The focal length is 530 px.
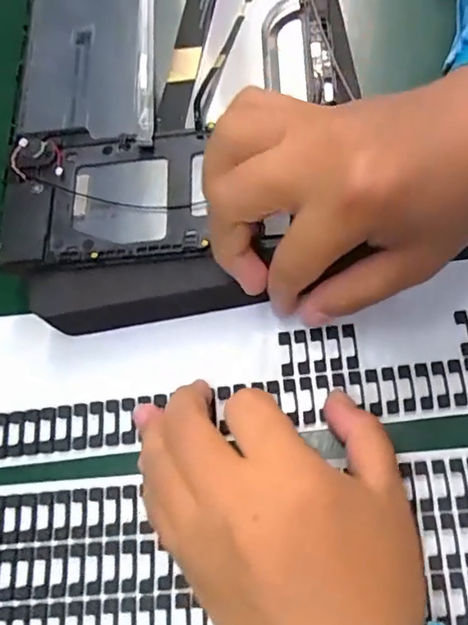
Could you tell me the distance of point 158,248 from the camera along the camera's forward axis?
0.230 metres

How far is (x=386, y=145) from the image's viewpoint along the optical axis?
16.4cm

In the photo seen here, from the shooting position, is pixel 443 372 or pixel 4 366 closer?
pixel 443 372

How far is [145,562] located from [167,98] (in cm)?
20.3

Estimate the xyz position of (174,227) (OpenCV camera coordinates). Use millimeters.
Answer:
(-22, -34, 231)

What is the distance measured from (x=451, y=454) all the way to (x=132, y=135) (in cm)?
19.5

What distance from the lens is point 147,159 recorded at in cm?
24.7

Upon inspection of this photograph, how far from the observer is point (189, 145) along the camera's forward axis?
244mm

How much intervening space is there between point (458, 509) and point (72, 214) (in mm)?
202

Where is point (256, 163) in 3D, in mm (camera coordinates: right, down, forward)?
(9, -50, 184)

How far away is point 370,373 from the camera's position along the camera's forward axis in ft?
0.703

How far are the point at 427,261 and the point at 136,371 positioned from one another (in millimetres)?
133

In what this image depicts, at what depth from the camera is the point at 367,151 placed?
16.4 centimetres

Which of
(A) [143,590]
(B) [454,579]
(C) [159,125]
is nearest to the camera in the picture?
(B) [454,579]

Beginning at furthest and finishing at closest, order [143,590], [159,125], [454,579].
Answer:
1. [159,125]
2. [143,590]
3. [454,579]

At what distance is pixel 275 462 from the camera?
0.160 metres

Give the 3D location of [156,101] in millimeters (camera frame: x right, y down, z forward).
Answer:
(-32, -94, 258)

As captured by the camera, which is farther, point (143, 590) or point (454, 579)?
point (143, 590)

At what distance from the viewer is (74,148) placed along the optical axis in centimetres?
25.8

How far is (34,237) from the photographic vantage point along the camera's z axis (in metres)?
0.242

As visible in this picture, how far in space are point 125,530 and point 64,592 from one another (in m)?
0.032

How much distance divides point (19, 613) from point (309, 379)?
14.5 centimetres
